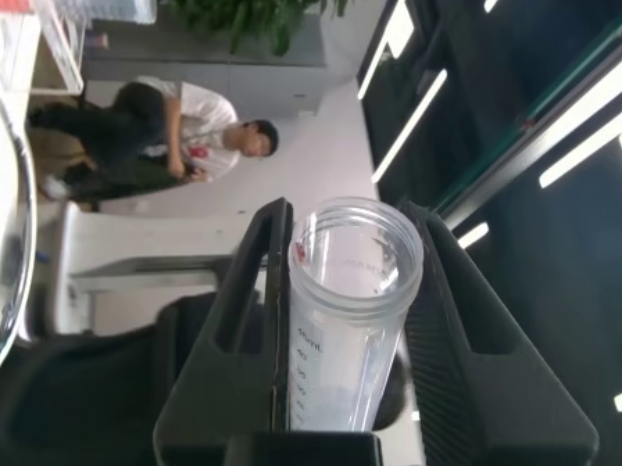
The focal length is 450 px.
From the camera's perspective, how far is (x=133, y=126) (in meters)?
1.98

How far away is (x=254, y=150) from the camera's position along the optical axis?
2.40 metres

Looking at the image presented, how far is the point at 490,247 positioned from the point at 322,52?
84.77 inches

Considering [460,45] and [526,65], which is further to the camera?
[460,45]

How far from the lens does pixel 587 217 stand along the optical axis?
119.54 inches

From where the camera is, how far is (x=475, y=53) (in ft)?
12.33

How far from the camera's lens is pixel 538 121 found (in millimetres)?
3049

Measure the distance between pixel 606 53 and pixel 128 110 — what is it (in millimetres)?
2518

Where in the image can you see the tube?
(347, 316)

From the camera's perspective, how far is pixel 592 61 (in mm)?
2526

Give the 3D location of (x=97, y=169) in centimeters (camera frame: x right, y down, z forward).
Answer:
(-98.6, -29.1, 208.0)

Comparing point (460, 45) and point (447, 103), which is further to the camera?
point (447, 103)

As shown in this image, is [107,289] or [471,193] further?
[471,193]

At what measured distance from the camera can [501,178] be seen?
3425 mm

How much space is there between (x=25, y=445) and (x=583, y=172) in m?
3.38

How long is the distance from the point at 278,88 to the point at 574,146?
2.11 m

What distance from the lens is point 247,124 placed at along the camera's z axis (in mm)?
2388

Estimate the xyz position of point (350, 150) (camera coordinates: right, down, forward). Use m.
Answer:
(0.337, -0.701, 3.850)
